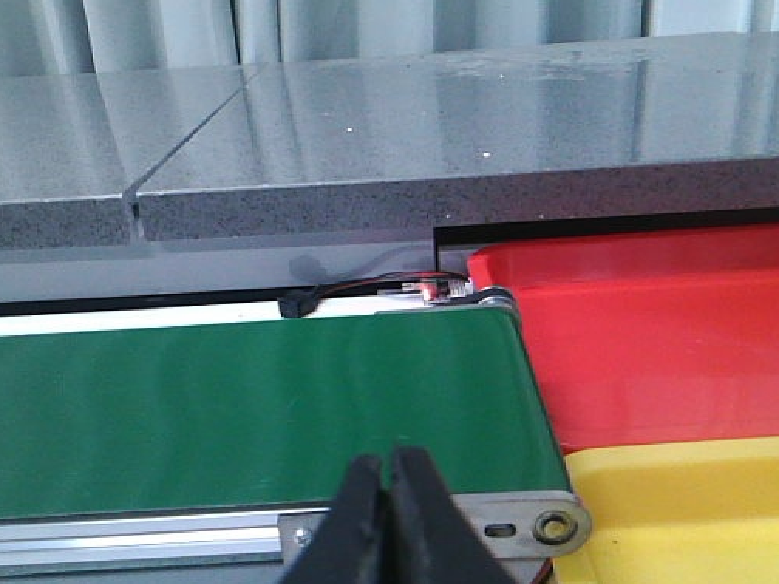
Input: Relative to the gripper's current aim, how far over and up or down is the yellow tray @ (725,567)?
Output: You'd go 5.6 in to the right and 5.6 in down.
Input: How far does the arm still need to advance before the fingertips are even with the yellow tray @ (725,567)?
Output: Around 6.3 in to go.
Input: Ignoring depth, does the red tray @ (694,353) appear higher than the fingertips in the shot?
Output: Yes.
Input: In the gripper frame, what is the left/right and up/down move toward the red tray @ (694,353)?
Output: To line the gripper up with the red tray @ (694,353) in its own frame, it should move 7.7 in to the right and 4.9 in down.
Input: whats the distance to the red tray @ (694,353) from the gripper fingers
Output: Distance is 16.0 in.
